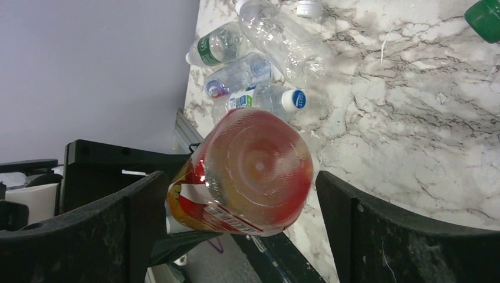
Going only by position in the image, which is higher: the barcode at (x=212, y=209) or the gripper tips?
the gripper tips
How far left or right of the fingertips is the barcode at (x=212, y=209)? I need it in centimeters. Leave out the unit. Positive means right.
-1.5
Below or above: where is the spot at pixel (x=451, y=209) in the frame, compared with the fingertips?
below
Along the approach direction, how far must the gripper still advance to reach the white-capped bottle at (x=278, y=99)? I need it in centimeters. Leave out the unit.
19.2
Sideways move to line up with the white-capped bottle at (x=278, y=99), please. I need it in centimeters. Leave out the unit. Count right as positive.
+4.6
